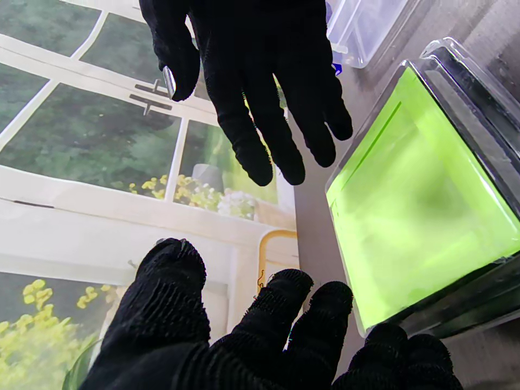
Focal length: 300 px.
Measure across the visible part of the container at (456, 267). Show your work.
Actual size ≈ 14.1 cm
Edge pixels: (420, 58), (510, 318)
Size in pixels = sqrt((510 - 420)^2 + (318 - 58)^2) = 275 px
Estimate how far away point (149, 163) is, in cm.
43.6
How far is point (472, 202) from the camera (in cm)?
12.5
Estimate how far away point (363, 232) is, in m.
0.198
